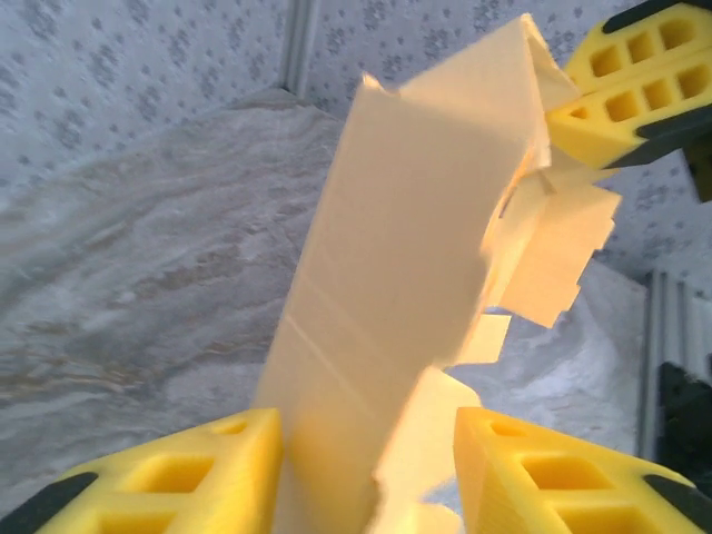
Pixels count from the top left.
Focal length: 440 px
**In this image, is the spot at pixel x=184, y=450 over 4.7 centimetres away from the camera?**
yes

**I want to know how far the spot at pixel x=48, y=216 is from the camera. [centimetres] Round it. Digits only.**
47

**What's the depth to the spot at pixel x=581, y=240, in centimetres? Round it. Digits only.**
26

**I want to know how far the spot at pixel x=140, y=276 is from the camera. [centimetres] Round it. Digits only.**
44

